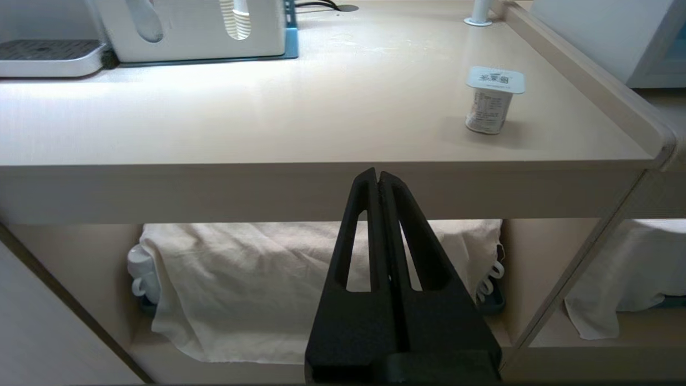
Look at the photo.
> Estimate how far from the lens the spot at 243,192 is. Use centimeters. A rough figure will do. Number only.
43
> In terms of depth, which comes first from the camera: the bench @ 324,126 or the spot at 591,295?
bench @ 324,126
> Where along the depth axis is the spot at 96,254, counting from the camera in centimeters? A rough figure will do. Number only.
65
> Estimate the real-world distance between the bench @ 324,126 and the spot at 591,295. Use centimeters. A rough figure will do. Number only.
70
> How far do you reckon the spot at 243,192 is from the spot at 144,144 in centimeters? A rough figure will do. Number only.
13
> I'd like to know which is nearer the camera: the spot at 452,36 or the spot at 521,75.
spot at 521,75
